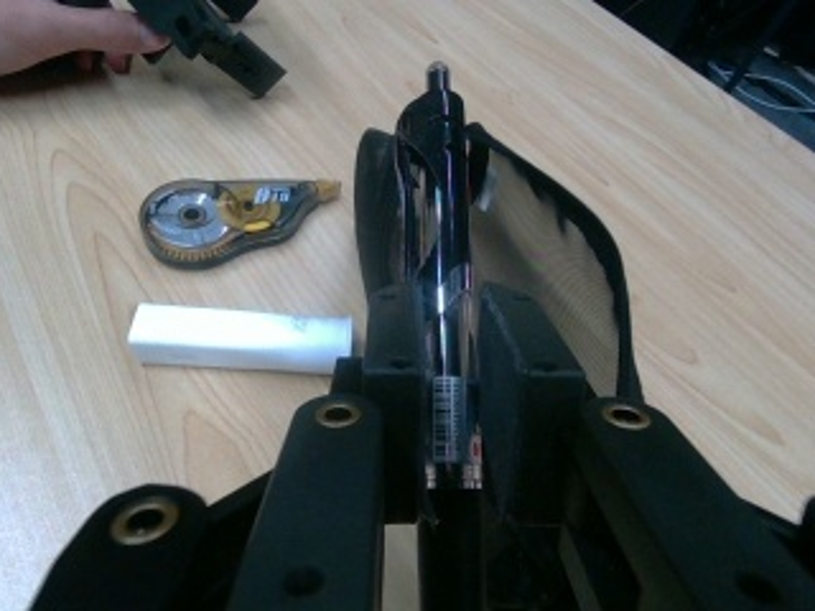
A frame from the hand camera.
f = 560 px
Operator: How long do you think the correction tape dispenser is in inches?
Robot: 2.9 inches
Operator: Between the black pen and the white eraser, which is at greater depth?
Robot: the white eraser
Operator: In this image, which is closer: the open black pencil case or the correction tape dispenser?
Robot: the open black pencil case
